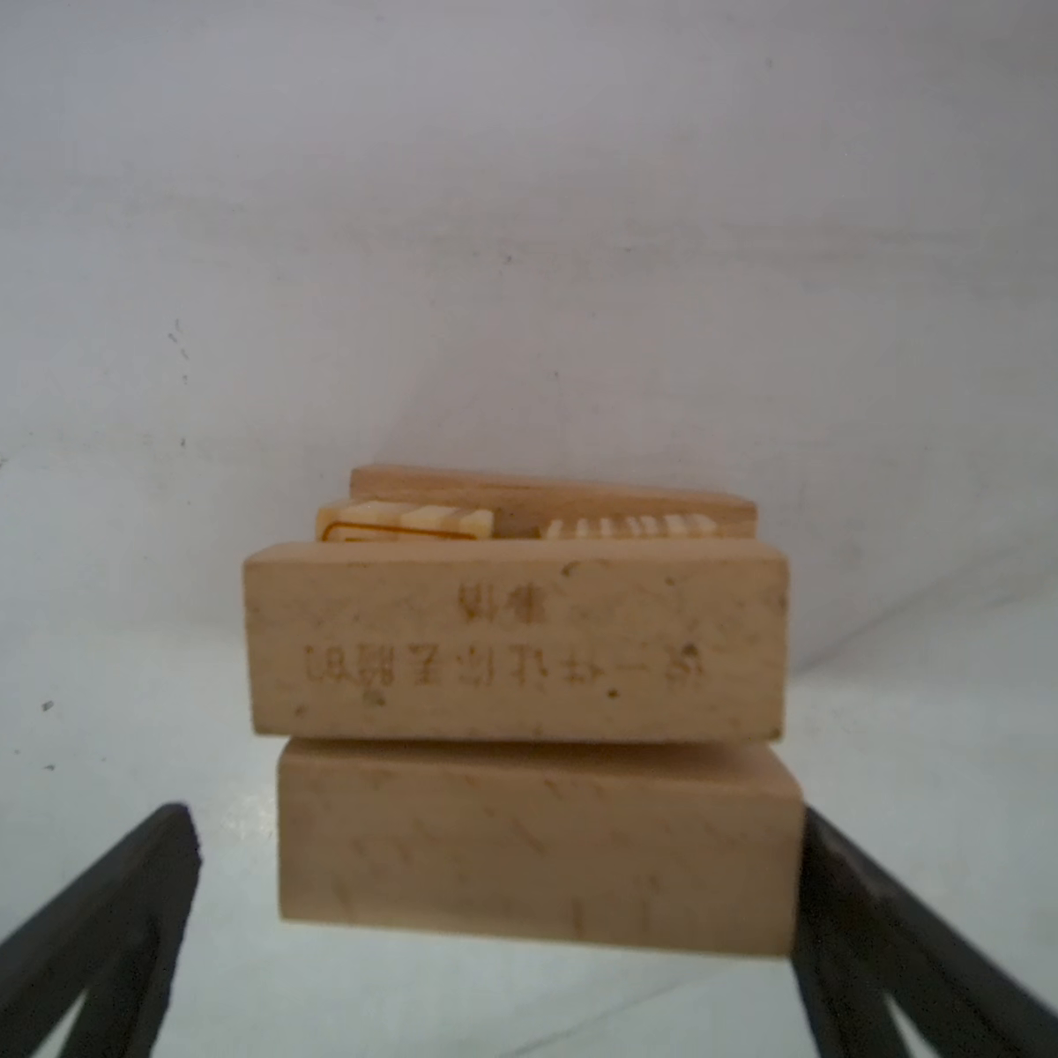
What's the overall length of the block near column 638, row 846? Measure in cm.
about 7.4 cm
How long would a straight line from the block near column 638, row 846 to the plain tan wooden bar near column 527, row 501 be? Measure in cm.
about 5.4 cm
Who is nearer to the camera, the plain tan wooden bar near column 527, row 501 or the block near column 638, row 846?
the block
